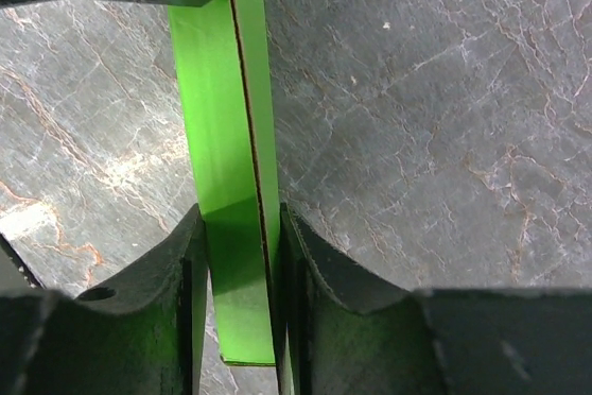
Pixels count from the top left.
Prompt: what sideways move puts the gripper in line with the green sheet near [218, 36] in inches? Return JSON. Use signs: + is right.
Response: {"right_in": -0.2}

